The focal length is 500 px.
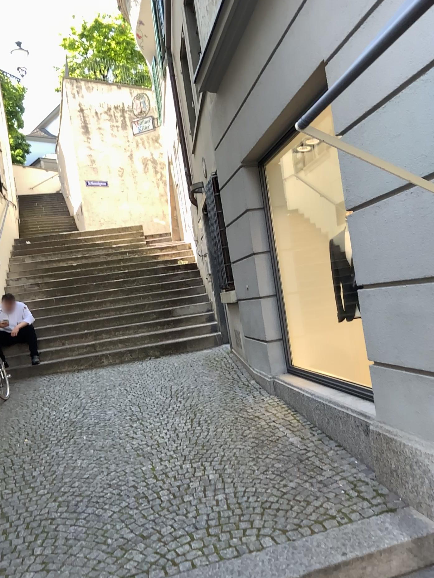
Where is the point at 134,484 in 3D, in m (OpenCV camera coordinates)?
(-0.50, 1.19, 3.03)

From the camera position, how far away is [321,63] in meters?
2.73

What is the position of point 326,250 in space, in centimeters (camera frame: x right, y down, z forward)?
(102, -35, 466)

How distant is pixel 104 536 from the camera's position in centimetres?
248

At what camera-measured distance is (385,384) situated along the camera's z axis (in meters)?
2.51

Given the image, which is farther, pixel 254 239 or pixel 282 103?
pixel 254 239

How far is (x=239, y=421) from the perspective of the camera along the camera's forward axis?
3899 mm

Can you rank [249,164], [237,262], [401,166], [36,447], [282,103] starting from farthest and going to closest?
[237,262], [249,164], [36,447], [282,103], [401,166]

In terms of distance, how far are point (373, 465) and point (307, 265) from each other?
7.25 feet

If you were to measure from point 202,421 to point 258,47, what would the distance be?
2889mm

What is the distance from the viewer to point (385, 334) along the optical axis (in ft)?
8.05

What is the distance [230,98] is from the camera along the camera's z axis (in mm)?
4516

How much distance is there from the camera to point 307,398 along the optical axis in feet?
11.8

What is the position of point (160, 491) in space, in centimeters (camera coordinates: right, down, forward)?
(-33, 117, 288)

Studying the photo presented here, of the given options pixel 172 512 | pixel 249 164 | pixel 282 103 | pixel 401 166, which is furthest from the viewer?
pixel 249 164

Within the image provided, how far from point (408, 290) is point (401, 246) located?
0.65ft

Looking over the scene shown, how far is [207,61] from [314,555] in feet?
13.0

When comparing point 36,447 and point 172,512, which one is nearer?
point 172,512

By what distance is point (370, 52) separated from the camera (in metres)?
1.02

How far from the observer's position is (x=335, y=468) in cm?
288

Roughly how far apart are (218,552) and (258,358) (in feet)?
9.14

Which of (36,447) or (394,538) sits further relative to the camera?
(36,447)

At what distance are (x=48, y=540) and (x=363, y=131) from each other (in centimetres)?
255
